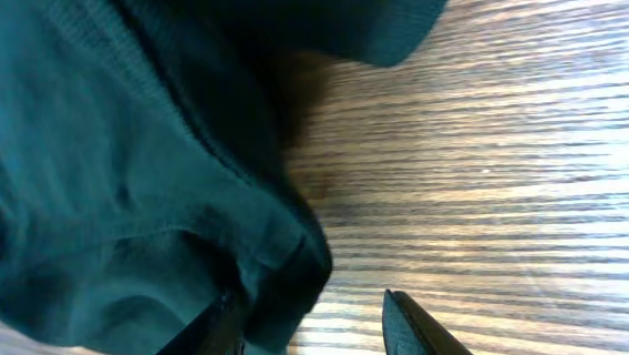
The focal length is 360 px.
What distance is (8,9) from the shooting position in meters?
0.127

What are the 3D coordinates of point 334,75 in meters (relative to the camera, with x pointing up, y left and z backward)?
(0.027, -0.006, -0.097)

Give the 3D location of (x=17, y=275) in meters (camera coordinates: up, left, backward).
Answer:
(-0.049, 0.150, -0.183)

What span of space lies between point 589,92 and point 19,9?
174mm

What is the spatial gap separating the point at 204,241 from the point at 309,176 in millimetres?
47

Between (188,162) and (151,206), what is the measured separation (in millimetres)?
31

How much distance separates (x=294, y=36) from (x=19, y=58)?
0.117m

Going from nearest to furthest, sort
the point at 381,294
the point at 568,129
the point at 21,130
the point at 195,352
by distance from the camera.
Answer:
the point at 195,352, the point at 568,129, the point at 381,294, the point at 21,130

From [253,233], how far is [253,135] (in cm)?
3.9

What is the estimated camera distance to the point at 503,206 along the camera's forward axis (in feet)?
0.315

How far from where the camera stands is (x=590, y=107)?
0.255 feet

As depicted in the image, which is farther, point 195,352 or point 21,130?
point 21,130

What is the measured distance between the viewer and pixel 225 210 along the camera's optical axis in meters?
0.125

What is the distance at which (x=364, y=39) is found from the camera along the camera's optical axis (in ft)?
0.286

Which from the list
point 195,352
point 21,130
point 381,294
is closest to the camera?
point 195,352

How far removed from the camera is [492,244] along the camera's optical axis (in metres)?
0.102

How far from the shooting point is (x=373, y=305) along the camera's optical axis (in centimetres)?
13.1

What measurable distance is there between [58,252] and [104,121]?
0.083 metres

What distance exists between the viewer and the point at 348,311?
0.451 ft

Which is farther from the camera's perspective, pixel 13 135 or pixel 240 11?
pixel 13 135

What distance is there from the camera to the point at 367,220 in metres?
0.115

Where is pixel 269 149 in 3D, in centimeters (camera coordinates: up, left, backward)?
(0.8, 1.2, -10.1)
